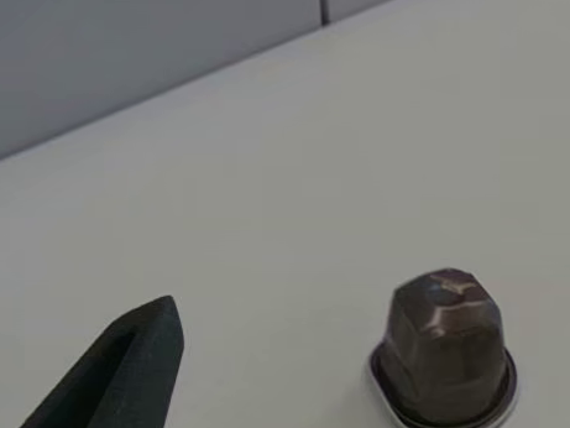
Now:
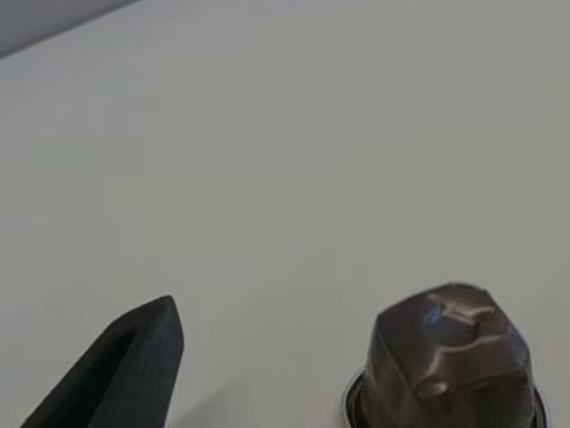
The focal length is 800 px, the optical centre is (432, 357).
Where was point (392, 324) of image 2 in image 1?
[406, 295]
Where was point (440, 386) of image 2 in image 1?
[439, 332]
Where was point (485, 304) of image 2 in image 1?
[470, 282]
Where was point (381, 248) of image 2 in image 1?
[395, 260]
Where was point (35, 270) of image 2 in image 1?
[131, 273]
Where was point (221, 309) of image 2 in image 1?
[274, 302]
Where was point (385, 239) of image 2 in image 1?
[398, 253]
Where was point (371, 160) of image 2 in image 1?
[387, 196]
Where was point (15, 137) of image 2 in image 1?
[111, 177]
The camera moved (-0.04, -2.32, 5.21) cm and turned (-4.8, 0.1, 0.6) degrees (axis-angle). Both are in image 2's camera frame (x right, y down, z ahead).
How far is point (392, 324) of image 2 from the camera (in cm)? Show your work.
Match in image 1: (406, 295)
Lens distortion: small
With the camera's turn undone = (406, 295) rotated by (4.8, -0.1, -0.6) degrees = (403, 227)
Shift in y = 227 - 324 = -97 px
Pixels from centre = 227 - 357 = -130 px
Depth = (focal length * move down - pixels from centre * move ahead) / shift = (800 * (-2.32) - (-130) * 5.21) / (-97) = (-1856 - (-677.3)) / (-97) = -1178.7 / (-97) = 12.2 cm
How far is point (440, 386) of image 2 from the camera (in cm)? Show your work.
Match in image 1: (439, 332)
Lens distortion: small
With the camera's turn undone = (439, 332) rotated by (4.8, -0.1, -0.6) degrees = (437, 265)
Shift in y = 265 - 386 = -121 px
Pixels from centre = 265 - 357 = -92 px
Depth = (focal length * move down - pixels from centre * move ahead) / shift = (800 * (-2.32) - (-92) * 5.21) / (-121) = (-1856 - (-479.32)) / (-121) = -1376.68 / (-121) = 11.4 cm
